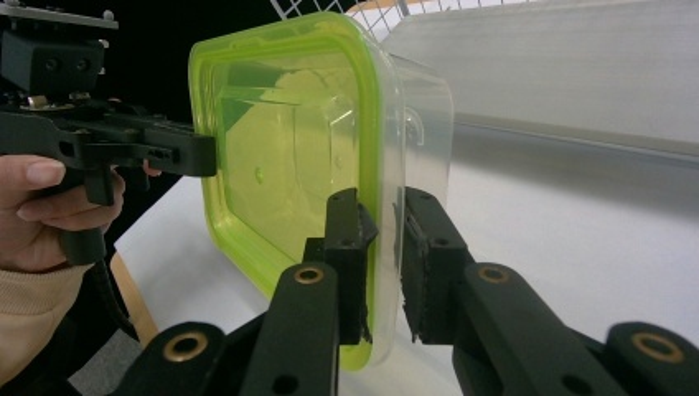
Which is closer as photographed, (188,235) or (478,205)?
(478,205)

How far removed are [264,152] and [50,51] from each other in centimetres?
14.7

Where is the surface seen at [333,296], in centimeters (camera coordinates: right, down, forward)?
(-0.3, 1.7, 6.3)

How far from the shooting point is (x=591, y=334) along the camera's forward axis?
175 mm

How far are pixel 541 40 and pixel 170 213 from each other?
44.4cm

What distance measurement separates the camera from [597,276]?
18.8cm

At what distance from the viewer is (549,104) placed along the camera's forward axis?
0.254 meters

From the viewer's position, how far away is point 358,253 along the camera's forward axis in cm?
7.4

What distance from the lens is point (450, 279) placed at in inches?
2.87

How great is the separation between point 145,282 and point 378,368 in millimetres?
292

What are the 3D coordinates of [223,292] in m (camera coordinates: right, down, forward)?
(-0.112, 0.085, 0.320)

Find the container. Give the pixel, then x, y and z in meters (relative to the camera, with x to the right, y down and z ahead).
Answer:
(289,155), at (-0.030, -0.021, 0.183)

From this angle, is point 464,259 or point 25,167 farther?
point 25,167

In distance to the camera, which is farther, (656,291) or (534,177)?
(534,177)

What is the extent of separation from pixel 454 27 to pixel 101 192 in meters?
0.353

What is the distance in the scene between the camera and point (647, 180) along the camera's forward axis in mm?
205

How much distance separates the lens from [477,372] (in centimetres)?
6.4

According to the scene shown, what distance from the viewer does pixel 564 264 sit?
20.0cm
